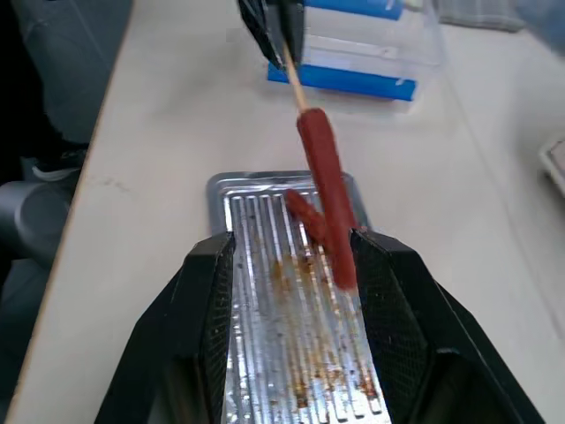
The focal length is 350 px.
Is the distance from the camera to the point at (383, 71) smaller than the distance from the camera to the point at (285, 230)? no
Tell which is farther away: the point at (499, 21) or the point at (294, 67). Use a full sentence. Between the point at (499, 21) and the point at (294, 67), the greater distance from the camera belongs to the point at (499, 21).
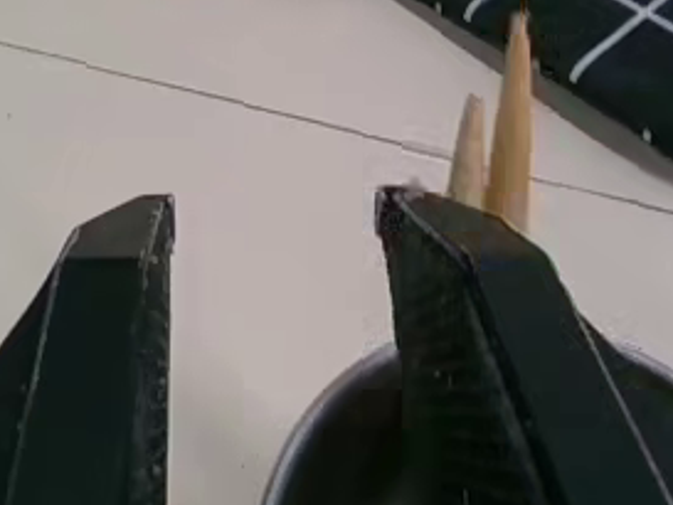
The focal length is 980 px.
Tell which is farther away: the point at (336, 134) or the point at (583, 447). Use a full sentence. Between the point at (336, 134) and the point at (583, 447), the greater distance from the camera belongs to the point at (336, 134).
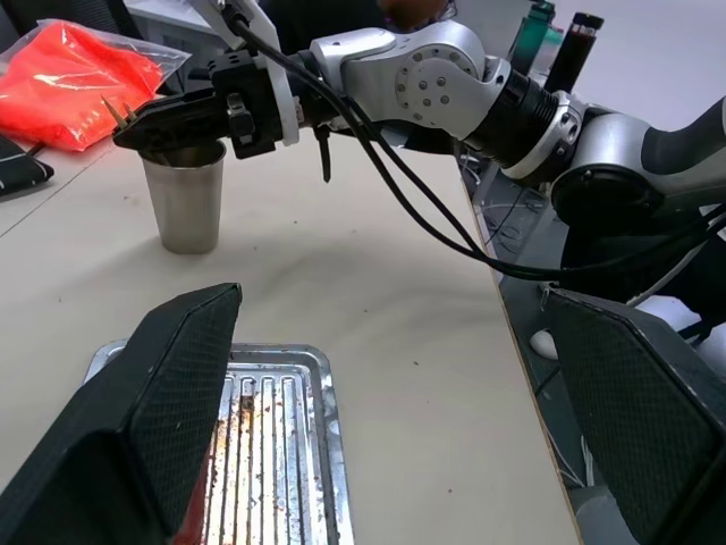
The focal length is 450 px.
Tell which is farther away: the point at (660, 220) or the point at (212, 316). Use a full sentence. Between the point at (660, 220) and the point at (212, 316), the greater distance from the camera belongs to the point at (660, 220).
